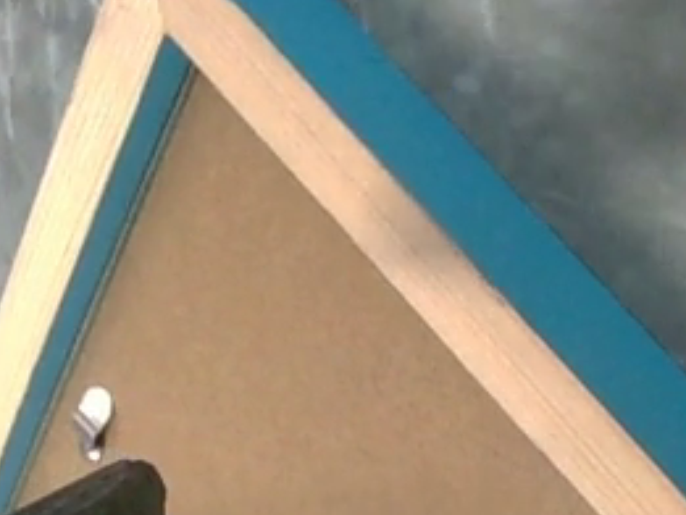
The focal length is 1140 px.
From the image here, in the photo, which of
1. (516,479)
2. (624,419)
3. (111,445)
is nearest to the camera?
(624,419)

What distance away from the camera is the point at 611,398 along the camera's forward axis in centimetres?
15.7

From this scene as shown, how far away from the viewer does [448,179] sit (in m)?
0.175

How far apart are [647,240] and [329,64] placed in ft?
0.184

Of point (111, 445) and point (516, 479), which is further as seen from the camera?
point (111, 445)

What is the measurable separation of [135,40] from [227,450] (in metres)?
0.084

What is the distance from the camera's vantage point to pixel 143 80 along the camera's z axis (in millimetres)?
204

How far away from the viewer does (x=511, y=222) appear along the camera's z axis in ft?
0.572

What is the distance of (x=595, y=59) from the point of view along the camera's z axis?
16.6 cm

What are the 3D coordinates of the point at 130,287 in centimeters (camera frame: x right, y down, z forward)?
(-4.2, 0.7, 24.2)

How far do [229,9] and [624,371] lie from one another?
0.269ft

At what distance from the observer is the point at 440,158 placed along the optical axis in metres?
0.178

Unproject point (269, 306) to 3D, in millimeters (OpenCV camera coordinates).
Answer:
(-13, 9, 217)

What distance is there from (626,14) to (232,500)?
13.3 cm

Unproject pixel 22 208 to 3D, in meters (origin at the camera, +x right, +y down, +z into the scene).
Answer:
(-0.072, -0.011, 0.281)

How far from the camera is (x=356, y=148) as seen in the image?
174mm

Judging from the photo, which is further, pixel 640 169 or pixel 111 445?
pixel 111 445

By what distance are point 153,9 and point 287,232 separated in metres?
0.043

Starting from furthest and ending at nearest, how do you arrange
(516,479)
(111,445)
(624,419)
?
(111,445)
(516,479)
(624,419)

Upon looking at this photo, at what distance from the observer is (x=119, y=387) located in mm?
256

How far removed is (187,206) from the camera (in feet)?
0.732
